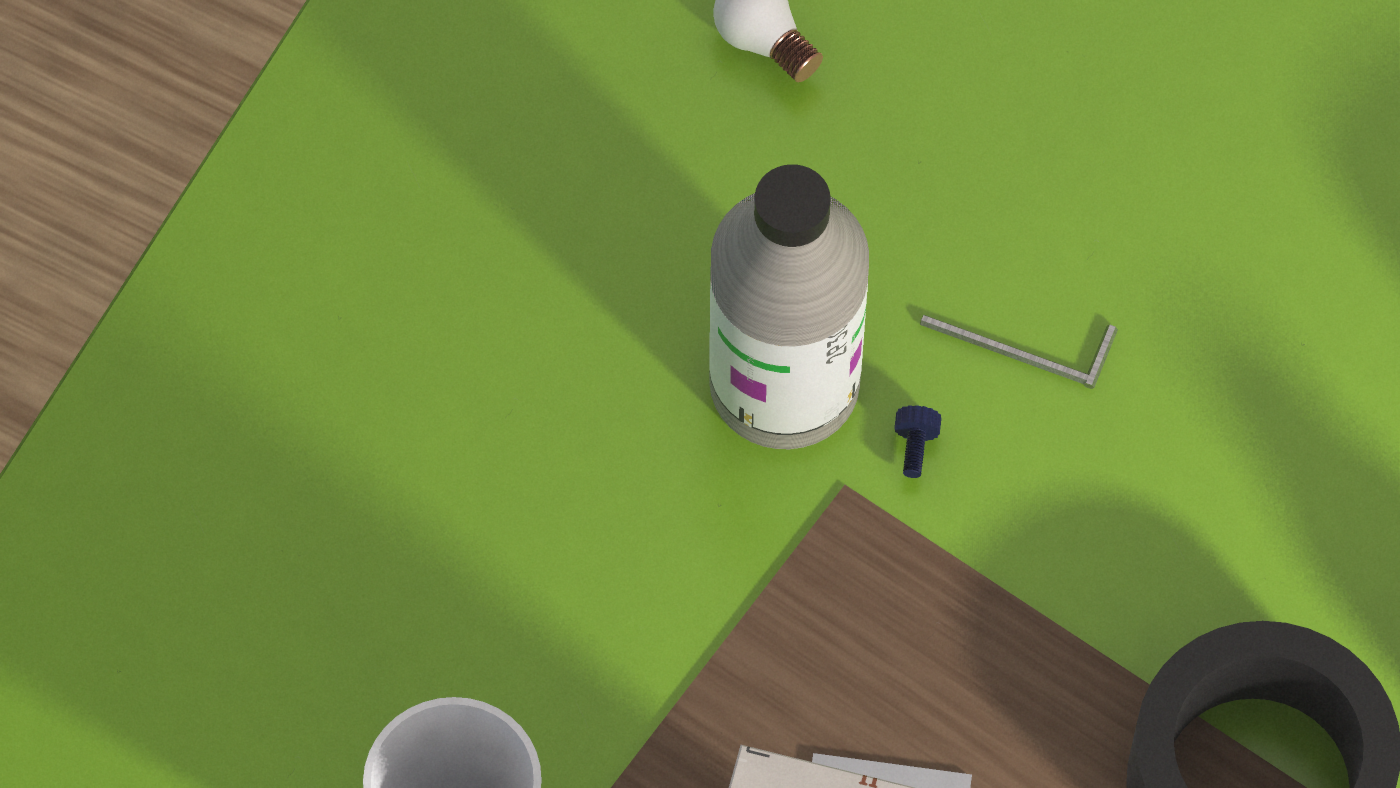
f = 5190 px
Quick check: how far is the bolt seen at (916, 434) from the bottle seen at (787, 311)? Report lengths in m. 0.13
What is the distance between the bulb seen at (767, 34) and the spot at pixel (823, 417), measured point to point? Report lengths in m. 0.18
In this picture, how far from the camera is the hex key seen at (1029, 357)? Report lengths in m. 2.20
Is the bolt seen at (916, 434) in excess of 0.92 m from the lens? Yes
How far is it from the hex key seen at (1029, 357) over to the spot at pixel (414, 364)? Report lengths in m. 0.26
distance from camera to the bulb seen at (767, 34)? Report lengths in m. 2.24
